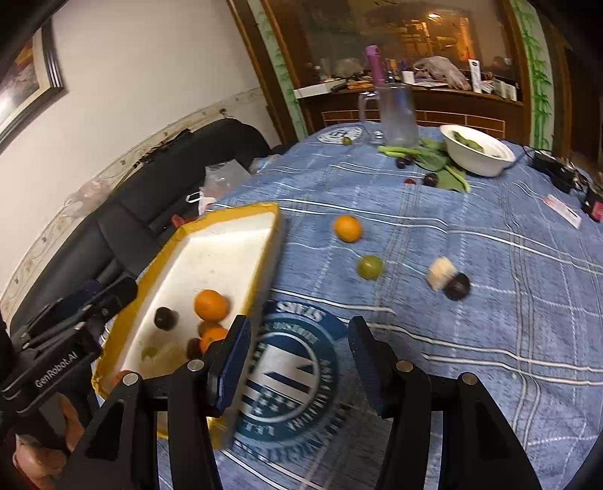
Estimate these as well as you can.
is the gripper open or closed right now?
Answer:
it's open
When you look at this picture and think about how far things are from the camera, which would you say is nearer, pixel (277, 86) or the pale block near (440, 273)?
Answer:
the pale block near (440, 273)
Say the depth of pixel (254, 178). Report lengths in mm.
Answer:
472 millimeters
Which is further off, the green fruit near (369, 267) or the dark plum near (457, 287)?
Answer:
the green fruit
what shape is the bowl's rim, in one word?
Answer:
round
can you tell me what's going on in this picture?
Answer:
a black gripper is held over a table with a blue patterned cloth, where small fruits lie scattered around and inside a shallow white container, with a jug and a white bowl further back.
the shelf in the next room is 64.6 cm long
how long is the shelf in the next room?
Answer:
the shelf in the next room is 64.6 cm long.
